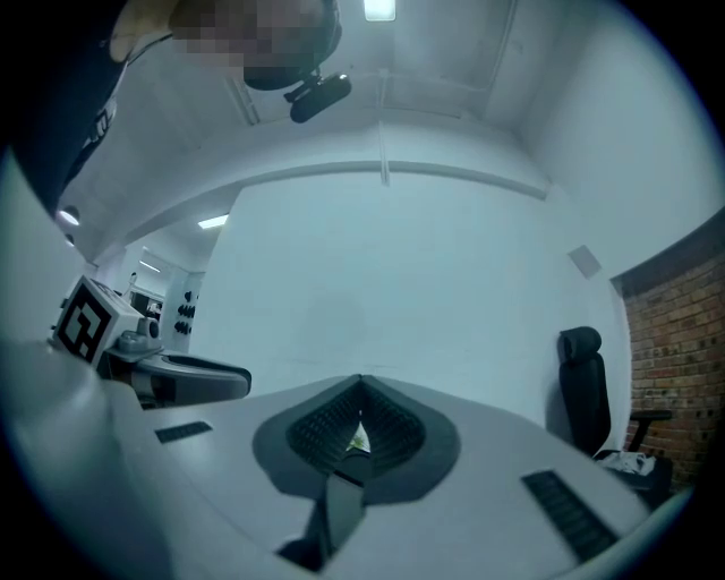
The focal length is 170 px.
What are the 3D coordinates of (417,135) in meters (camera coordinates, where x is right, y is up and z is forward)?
(0.373, 1.153, 0.971)

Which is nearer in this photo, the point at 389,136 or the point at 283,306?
the point at 283,306

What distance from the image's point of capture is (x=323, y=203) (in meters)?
0.849

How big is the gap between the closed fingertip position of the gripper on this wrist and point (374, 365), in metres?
0.548

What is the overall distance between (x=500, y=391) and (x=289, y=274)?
41.12 inches

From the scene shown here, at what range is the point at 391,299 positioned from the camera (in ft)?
2.222

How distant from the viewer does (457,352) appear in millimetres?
604

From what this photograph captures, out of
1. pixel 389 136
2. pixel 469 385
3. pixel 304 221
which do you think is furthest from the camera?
pixel 389 136

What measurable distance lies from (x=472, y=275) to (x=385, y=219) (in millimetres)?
488

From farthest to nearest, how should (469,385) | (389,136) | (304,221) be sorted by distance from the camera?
1. (389,136)
2. (304,221)
3. (469,385)

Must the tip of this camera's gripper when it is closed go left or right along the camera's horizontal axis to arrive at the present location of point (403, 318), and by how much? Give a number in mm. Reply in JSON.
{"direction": "right", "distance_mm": 151}

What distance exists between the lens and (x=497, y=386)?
0.550 m

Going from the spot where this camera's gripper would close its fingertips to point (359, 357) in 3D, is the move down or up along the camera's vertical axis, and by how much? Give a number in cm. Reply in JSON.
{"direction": "down", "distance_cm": 19.4}

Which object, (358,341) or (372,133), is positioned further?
(372,133)

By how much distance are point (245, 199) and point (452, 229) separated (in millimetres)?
1275

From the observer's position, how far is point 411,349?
61.7cm

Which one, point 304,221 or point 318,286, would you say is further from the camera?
point 304,221

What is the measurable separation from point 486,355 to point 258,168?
5.672ft

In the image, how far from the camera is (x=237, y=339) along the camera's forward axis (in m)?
0.651

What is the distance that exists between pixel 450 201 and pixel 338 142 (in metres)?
0.901

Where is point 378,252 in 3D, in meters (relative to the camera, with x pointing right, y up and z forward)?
(0.054, 0.176, 0.744)

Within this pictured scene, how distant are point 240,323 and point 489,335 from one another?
1094 mm

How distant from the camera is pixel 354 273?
28.26 inches

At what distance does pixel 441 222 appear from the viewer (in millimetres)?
784

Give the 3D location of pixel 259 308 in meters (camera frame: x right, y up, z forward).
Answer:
(-0.477, -0.076, 0.689)

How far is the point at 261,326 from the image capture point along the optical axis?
66.5 centimetres

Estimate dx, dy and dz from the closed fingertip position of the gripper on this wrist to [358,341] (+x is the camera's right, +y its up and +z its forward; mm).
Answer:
(-24, -137, 528)
